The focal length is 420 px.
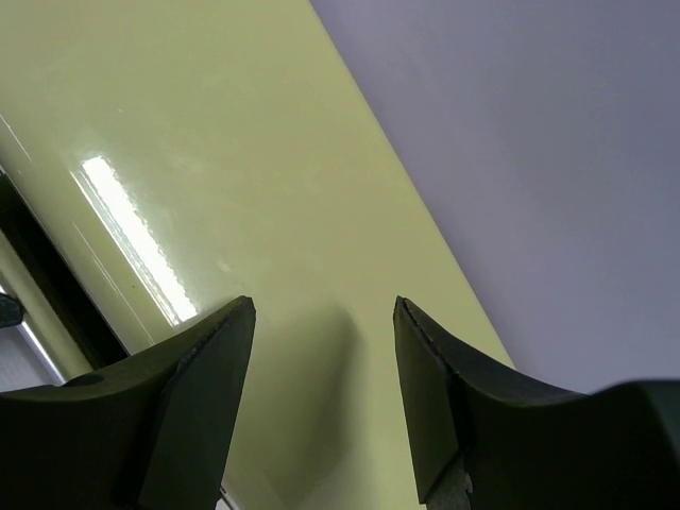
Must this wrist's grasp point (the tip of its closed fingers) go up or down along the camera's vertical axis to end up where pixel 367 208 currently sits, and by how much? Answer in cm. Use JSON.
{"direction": "up", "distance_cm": 4.0}

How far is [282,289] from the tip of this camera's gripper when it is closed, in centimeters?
2.0

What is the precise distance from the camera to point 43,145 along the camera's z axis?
132mm

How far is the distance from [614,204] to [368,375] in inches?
10.67

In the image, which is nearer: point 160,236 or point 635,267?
point 160,236

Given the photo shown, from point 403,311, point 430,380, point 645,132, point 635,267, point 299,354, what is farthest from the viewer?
point 635,267

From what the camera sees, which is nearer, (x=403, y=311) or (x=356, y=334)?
(x=403, y=311)

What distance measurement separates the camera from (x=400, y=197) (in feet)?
0.637

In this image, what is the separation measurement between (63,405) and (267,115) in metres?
0.142

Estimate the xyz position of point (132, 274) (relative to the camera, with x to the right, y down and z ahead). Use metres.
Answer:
(-0.070, 0.004, 0.139)

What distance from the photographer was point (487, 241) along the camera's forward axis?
40.2 cm

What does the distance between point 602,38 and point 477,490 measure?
0.319 metres

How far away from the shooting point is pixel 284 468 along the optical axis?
0.150 meters

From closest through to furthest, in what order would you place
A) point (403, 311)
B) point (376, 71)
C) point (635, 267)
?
point (403, 311)
point (635, 267)
point (376, 71)

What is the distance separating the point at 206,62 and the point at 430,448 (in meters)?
0.155

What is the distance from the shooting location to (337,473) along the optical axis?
158 mm

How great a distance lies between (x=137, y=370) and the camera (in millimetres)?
83

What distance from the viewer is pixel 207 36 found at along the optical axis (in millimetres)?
162

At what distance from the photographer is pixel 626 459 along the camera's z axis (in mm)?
36

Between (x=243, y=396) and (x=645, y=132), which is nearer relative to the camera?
(x=243, y=396)

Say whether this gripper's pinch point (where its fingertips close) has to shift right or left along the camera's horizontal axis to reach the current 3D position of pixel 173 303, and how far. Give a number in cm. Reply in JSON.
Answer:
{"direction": "left", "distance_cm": 5.1}

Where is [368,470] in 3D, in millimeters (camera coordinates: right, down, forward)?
(11, 83, 164)

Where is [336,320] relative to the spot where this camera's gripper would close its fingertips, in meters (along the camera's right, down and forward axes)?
(0.005, 0.007, 0.019)

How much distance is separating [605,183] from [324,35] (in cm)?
25.4

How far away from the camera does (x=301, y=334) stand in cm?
16.1

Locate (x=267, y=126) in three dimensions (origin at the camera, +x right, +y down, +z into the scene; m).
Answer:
(-0.029, -0.054, 0.167)

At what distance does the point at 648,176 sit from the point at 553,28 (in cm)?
12.7
